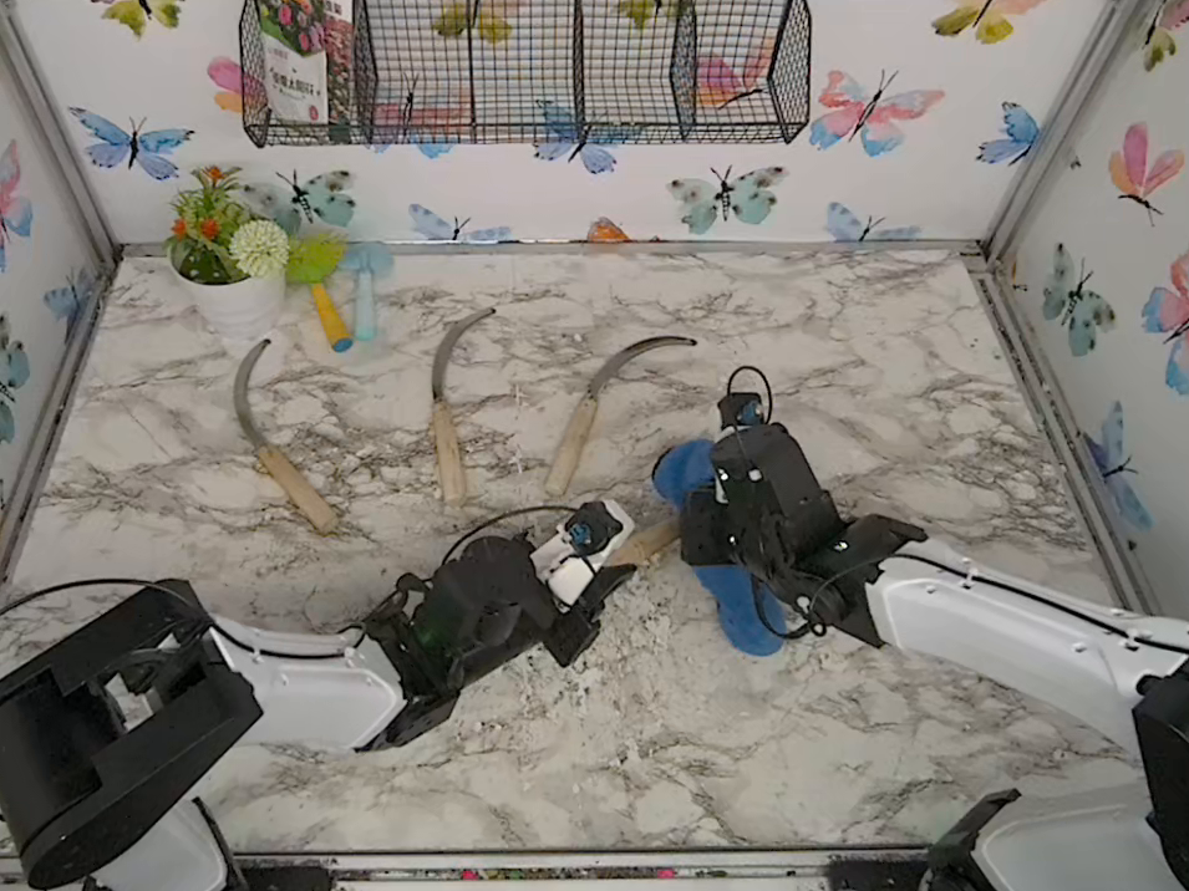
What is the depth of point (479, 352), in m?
1.122
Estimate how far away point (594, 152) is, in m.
1.173
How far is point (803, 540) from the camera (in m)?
0.679
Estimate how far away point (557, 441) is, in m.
1.040
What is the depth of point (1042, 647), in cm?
51.4
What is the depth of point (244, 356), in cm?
111.8
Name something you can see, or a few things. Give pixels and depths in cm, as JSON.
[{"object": "potted artificial plant", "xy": [228, 258], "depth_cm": 102.3}, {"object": "colourful booklet in basket", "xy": [304, 8], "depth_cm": 89.1}, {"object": "green yellow toy brush", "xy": [314, 263], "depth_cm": 119.7}, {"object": "black wire basket", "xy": [711, 34], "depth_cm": 98.6}]
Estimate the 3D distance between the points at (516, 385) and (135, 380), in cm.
44.5
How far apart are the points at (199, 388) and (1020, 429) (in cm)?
93.8
